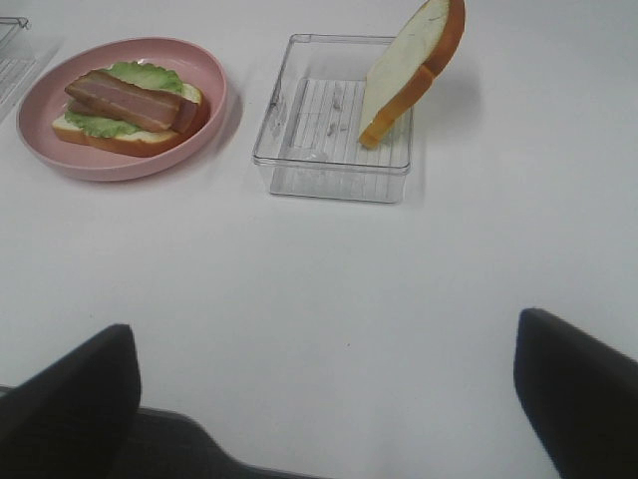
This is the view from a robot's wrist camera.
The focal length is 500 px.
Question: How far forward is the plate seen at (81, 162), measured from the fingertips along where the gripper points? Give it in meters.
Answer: 0.371 meters.

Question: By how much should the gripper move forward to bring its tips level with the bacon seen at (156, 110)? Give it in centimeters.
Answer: Estimated 37.8 centimeters.

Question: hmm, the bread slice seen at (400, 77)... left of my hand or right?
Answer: Right for the bread slice seen at (400, 77).

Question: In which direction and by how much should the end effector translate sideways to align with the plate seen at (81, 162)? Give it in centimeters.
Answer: 21.9 centimeters left, approximately.

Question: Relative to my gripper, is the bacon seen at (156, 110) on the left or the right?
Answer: Left, judging by the image.

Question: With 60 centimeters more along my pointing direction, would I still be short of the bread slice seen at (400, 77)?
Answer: No

